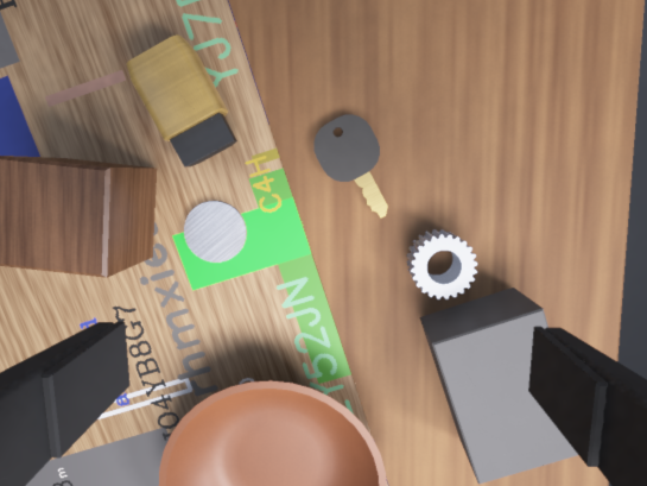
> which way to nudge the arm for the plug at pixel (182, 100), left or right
left
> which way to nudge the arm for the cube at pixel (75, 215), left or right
left
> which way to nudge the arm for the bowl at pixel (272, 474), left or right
left
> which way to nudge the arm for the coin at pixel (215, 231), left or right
left
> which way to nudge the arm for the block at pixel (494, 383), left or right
right
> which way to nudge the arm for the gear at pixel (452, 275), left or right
right
